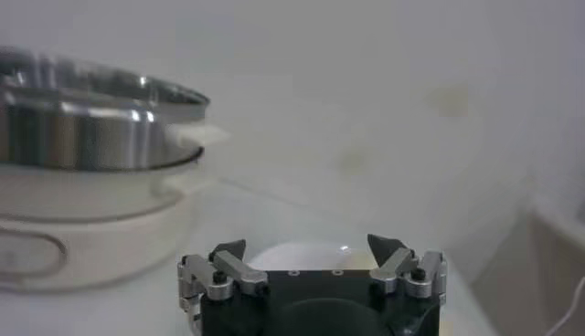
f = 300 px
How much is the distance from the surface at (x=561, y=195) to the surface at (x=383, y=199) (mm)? 343 millimetres
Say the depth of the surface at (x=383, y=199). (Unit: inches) 25 inches
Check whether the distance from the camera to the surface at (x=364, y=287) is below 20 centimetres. Yes
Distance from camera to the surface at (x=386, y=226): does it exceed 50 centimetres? Yes
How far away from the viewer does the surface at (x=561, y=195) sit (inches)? 23 inches
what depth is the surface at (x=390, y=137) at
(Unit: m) 0.62 metres
